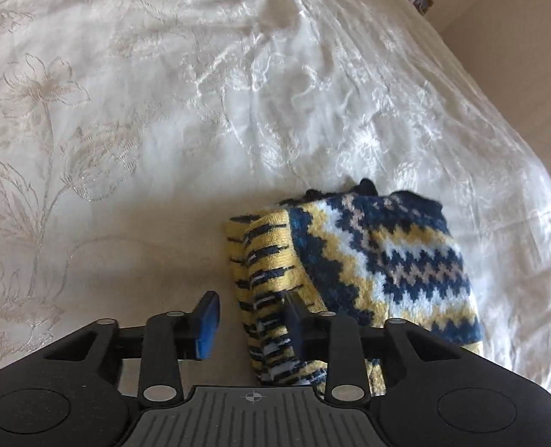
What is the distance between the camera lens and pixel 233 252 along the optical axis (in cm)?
19.0

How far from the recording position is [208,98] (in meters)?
0.24

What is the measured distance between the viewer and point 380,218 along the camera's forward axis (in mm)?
235

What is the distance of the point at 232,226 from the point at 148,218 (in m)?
0.05

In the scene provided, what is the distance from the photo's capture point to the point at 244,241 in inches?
7.08

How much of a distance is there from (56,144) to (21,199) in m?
0.04

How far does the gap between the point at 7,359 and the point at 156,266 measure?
100 millimetres

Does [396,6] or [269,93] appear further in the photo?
[396,6]

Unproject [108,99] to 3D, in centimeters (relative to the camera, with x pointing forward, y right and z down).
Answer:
(18.7, -11.5, -8.7)

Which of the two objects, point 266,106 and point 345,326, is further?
point 266,106

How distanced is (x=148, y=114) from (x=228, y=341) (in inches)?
6.29

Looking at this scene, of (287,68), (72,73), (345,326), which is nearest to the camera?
(345,326)

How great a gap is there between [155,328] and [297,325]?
2.06 inches

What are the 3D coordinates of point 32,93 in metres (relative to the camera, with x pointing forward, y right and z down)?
(0.155, -0.162, -0.090)

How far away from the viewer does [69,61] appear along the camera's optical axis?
0.18m

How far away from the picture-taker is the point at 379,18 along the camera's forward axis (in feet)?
2.23

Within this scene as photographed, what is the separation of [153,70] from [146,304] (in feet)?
0.59

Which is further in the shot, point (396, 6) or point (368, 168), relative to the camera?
point (396, 6)

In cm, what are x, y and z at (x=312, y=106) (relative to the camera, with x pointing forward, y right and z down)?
(30.5, 3.8, -11.8)

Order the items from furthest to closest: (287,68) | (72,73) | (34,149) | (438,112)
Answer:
(438,112), (287,68), (72,73), (34,149)

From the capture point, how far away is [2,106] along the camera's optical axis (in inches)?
5.47

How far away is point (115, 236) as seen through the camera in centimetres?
16.0

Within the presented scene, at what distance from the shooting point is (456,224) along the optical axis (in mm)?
382
